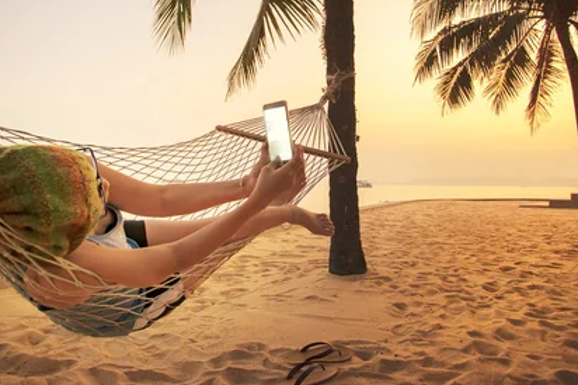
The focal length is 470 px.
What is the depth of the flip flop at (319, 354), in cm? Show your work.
Edge pixels: (286, 355), (352, 352)
Physical size: about 22.0 cm
Size in the image = sqrt((352 - 286)^2 + (355 - 352)^2) = 66 px
Distance from the camera = focal length * physical size / size in the image = 470 * 22.0 / 66 = 156.7 cm
